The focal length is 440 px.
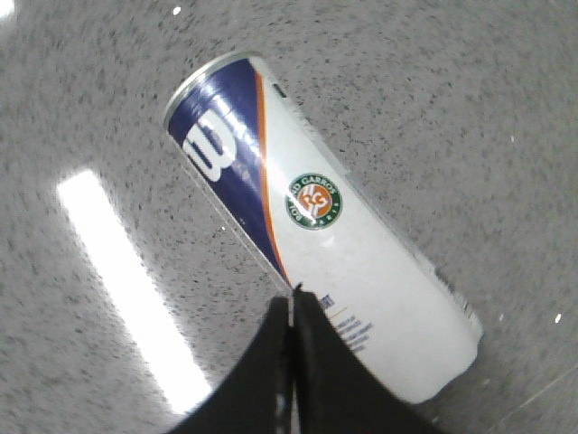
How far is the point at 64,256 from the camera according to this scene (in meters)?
0.285

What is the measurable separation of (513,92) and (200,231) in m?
0.257

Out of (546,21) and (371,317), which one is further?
(546,21)

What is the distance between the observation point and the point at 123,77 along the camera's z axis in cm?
31.4

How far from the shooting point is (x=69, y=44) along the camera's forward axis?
31.5cm

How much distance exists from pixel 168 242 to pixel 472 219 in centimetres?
21.1

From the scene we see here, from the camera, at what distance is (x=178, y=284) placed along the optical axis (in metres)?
0.287

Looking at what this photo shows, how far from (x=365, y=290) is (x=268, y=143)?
8.7cm

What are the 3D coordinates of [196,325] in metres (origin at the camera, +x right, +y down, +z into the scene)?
(-0.057, 0.076, 0.284)

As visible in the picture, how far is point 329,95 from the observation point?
326 millimetres

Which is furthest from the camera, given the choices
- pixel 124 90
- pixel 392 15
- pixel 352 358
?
pixel 392 15

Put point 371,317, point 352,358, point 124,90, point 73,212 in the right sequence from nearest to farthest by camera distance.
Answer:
point 352,358, point 371,317, point 73,212, point 124,90

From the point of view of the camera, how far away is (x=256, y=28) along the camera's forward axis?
0.332 meters

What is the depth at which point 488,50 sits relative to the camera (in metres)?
0.348

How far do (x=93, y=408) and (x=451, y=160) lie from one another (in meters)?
0.286

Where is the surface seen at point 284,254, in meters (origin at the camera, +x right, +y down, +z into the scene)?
(-0.001, 0.025, 0.228)

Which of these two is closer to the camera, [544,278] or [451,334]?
[451,334]

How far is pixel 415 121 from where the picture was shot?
32.8 cm

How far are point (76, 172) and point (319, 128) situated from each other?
0.168 m

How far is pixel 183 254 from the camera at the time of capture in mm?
291

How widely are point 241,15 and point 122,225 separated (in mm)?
176

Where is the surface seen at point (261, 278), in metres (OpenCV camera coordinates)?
(-0.016, 0.048, 0.293)

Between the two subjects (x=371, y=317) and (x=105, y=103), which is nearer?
(x=371, y=317)
